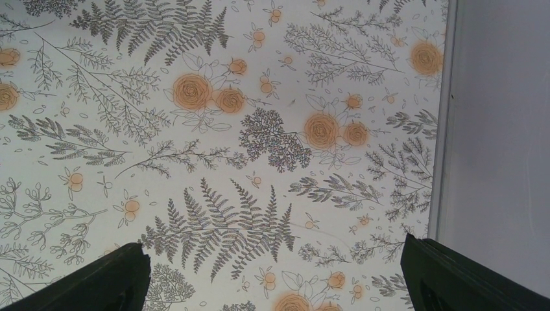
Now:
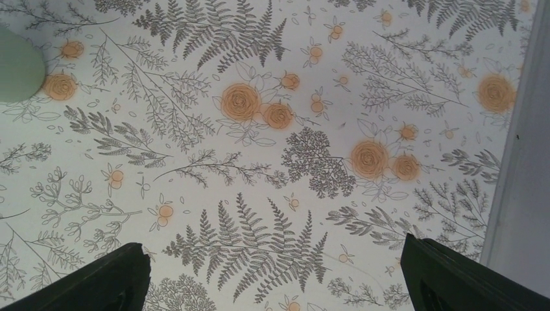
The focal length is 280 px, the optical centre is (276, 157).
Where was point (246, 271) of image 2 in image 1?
[220, 251]
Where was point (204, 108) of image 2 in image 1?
[157, 101]
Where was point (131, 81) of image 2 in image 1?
[77, 83]
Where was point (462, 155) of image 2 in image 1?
[404, 117]
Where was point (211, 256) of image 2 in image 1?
[183, 242]
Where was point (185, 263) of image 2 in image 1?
[158, 253]
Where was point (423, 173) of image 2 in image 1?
[372, 137]
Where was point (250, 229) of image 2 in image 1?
[218, 210]
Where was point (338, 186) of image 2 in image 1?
[296, 159]
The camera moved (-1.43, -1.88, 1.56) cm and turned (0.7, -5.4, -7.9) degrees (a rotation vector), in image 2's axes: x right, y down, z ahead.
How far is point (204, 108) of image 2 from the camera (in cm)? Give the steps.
Same point in image 1: (157, 101)
Lens distortion: small
With the camera's turn undone = (157, 101) rotated by (-0.7, 5.4, 7.9) degrees = (195, 93)
Parallax in y = 93 - 108 = -15 px
Pixels from centre = 93 - 157 = -64 px
Depth = (focal length * move down - pixels from centre * move ahead) / parallax = (280 * (-1.88) - (-64) * 1.56) / (-15) = (-526.4 - (-99.84)) / (-15) = -426.56 / (-15) = 28.4 cm
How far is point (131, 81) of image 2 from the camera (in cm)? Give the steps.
Same point in image 1: (77, 83)
Lens distortion: small
With the camera's turn undone = (77, 83) rotated by (-0.7, 5.4, 7.9) degrees = (126, 67)
Parallax in y = 67 - 81 = -14 px
Pixels from centre = 67 - 157 = -90 px
Depth = (focal length * move down - pixels from centre * move ahead) / parallax = (280 * (-1.88) - (-90) * 1.56) / (-14) = (-526.4 - (-140.4)) / (-14) = -386 / (-14) = 27.6 cm
